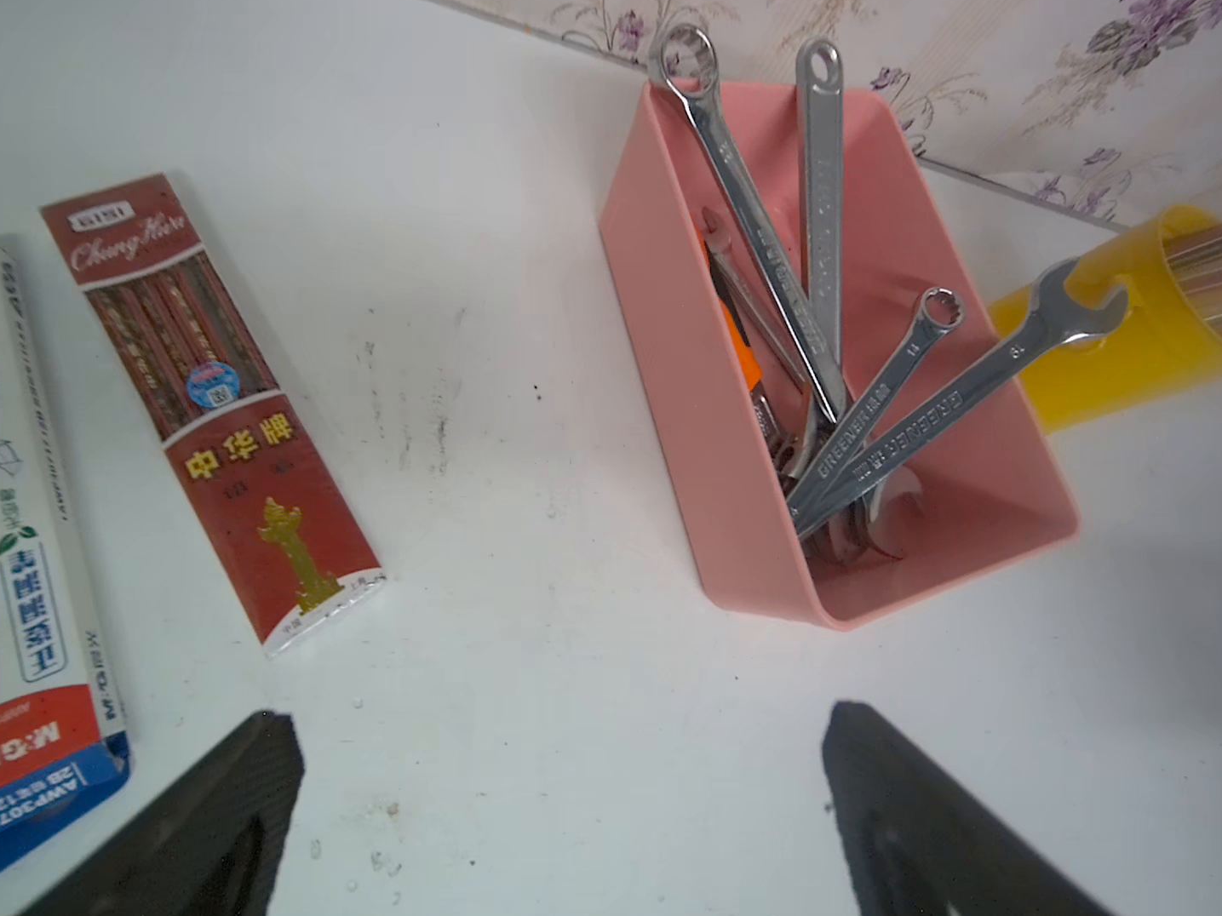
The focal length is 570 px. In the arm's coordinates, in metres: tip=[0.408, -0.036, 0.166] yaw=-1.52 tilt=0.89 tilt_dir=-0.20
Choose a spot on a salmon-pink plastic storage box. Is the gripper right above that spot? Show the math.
Salmon-pink plastic storage box: pixel (998, 510)
Spot straight below the gripper: (451, 688)
Offset right in the image ≈ 0.254 m
Offset up in the image ≈ 0.073 m
Image right, in the arm's axes = (cos(yaw), sin(yaw)) = (cos(-1.52), sin(-1.52)) = (0.051, -0.999)
Image up, in the arm's axes = (-sin(yaw), cos(yaw)) = (0.999, 0.051)
Move = offset right * image right + offset up * image up = 0.254 * (0.051, -0.999) + 0.073 * (0.999, 0.051) = (0.086, -0.250) m
Goal = tip + move = (0.408, -0.036) + (0.086, -0.250) = (0.494, -0.286) m
Length of the move = sqrt(0.086^2 + (-0.250)^2) = 0.264 m
Lined up (within 0.02 m)? 0.264 >= 0.02, so no
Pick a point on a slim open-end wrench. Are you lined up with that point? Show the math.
Slim open-end wrench: pixel (1061, 322)
Spot straight below the gripper: (451, 688)
Offset right in the image ≈ 0.260 m
Offset up in the image ≈ 0.147 m
Image right, in the arm's axes = (cos(yaw), sin(yaw)) = (cos(-1.52), sin(-1.52)) = (0.051, -0.999)
Image up, in the arm's axes = (-sin(yaw), cos(yaw)) = (0.999, 0.051)
Move = offset right * image right + offset up * image up = 0.260 * (0.051, -0.999) + 0.147 * (0.999, 0.051) = (0.160, -0.252) m
Goal = tip + move = (0.408, -0.036) + (0.160, -0.252) = (0.568, -0.288) m
Length of the move = sqrt(0.160^2 + (-0.252)^2) = 0.299 m
Lined up (within 0.02 m)? 0.299 >= 0.02, so no
